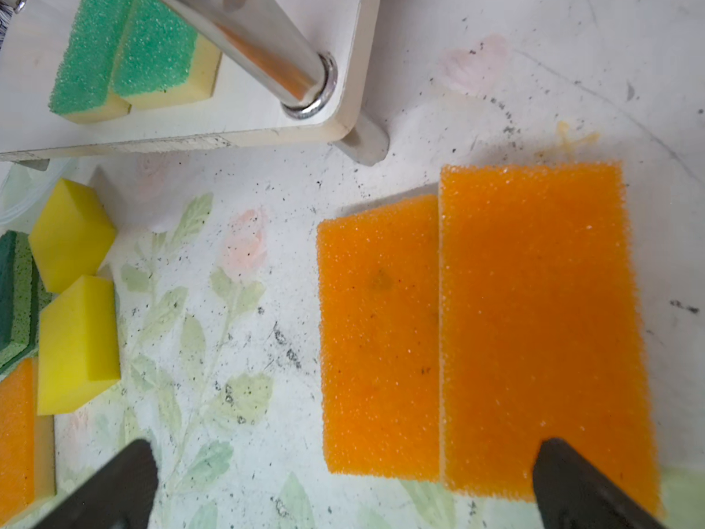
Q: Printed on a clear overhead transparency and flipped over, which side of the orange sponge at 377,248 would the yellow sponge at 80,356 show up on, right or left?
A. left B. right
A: B.
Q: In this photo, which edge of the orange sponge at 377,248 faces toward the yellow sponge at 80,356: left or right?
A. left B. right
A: A.
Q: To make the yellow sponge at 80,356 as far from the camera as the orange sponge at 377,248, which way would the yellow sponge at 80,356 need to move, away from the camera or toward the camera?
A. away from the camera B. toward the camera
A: B.
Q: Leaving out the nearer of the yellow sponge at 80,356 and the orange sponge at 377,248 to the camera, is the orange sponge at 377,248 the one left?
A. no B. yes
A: A.
